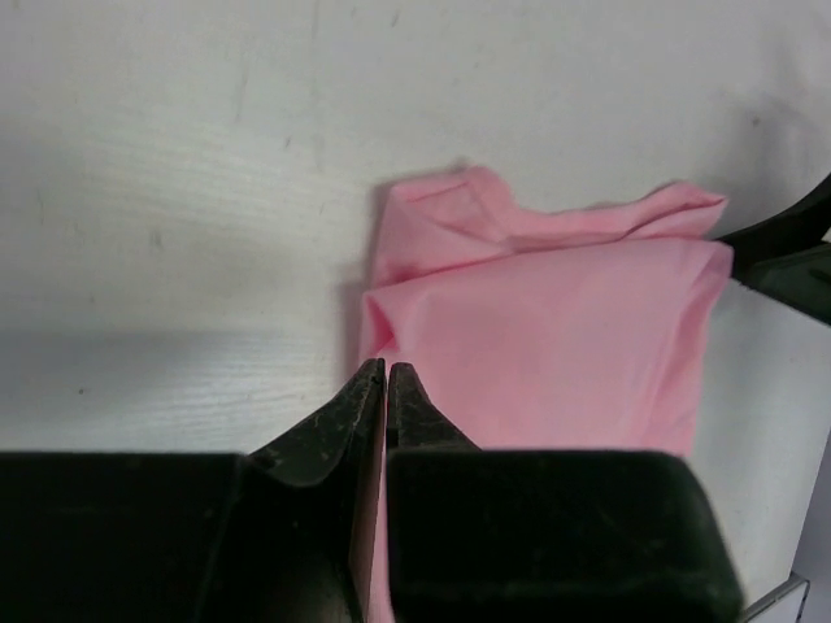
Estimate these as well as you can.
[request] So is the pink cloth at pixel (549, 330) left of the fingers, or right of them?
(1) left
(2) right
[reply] (2) right
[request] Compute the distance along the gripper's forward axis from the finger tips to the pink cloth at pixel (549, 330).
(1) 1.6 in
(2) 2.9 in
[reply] (2) 2.9 in
